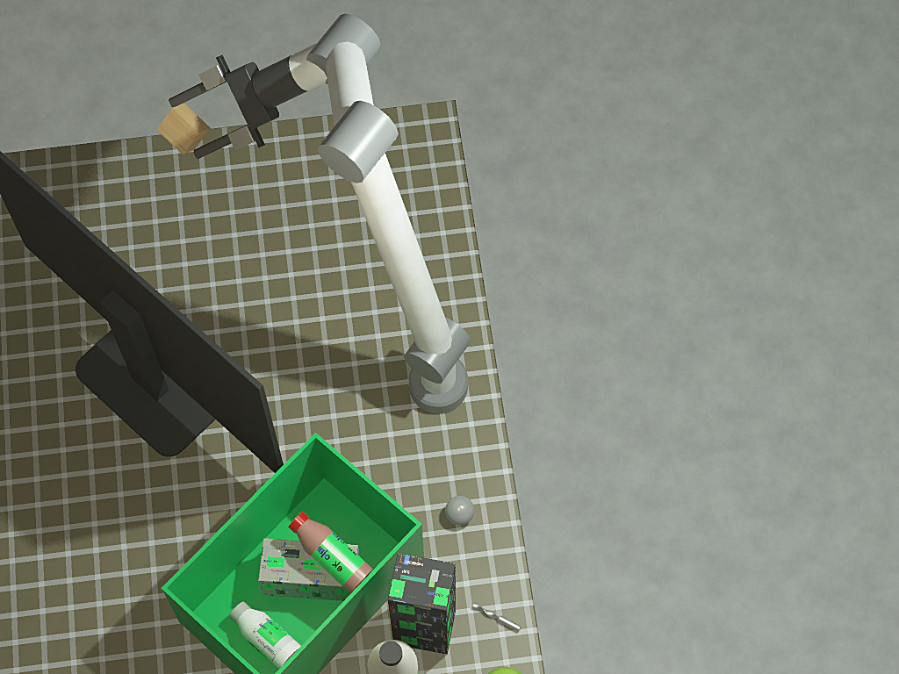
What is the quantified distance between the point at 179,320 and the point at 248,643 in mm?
519

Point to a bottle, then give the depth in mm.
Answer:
(330, 552), 2529 mm

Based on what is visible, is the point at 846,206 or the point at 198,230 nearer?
the point at 198,230

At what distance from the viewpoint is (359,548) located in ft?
8.741

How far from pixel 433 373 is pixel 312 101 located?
1573 millimetres

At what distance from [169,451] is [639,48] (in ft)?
5.950

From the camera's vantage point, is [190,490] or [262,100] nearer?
[262,100]

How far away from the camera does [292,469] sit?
2568 millimetres

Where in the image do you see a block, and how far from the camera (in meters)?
(183, 128), 2.507 meters

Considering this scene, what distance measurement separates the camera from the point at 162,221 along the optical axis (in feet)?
9.470

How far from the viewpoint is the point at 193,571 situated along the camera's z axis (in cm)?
251.4

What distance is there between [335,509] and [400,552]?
0.207 m

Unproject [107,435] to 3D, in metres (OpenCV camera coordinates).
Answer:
(-0.509, 0.147, 2.741)

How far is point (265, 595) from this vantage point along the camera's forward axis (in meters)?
2.635

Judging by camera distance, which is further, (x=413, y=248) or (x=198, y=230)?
(x=198, y=230)

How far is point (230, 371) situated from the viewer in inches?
93.02

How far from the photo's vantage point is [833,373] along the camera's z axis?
12.419ft

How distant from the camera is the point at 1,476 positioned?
8.908 ft

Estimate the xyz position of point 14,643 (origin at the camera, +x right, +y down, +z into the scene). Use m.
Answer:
(-0.617, 0.435, 2.613)
